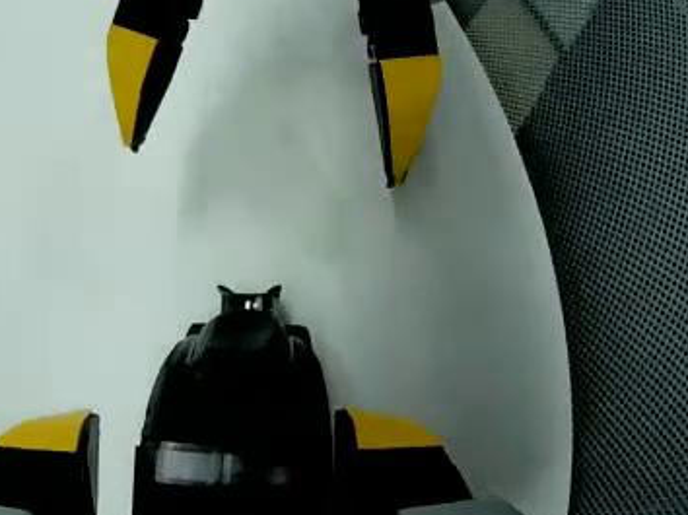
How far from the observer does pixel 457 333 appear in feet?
0.609

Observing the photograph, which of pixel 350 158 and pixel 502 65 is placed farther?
pixel 502 65

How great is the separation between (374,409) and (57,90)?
249mm

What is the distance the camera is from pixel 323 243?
0.186 metres

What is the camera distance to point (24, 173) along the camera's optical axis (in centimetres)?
16.7

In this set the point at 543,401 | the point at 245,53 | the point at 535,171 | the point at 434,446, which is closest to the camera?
the point at 434,446

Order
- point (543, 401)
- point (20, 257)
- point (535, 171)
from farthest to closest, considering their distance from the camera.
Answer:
point (535, 171) > point (543, 401) > point (20, 257)

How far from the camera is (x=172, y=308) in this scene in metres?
0.162

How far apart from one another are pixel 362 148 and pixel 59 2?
0.266m

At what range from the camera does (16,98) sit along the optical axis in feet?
0.598

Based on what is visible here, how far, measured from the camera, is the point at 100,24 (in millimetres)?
214

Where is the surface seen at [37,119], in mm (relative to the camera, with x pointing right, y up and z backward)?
(-174, 80, -180)

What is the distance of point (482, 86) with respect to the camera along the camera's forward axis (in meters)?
0.245

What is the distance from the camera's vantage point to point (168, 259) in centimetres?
16.9

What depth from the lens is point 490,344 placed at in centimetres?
18.7

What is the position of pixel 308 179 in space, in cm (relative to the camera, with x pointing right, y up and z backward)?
(-1.7, 3.7, -19.6)

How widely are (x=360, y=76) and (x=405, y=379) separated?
0.168 metres

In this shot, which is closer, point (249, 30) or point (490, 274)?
point (490, 274)

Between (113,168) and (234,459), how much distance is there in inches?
6.55

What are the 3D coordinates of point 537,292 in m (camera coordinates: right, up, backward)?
(0.104, -0.020, -0.201)

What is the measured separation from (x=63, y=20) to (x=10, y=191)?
15.3cm

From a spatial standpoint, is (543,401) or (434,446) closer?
(434,446)

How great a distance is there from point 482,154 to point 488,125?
0.025 m
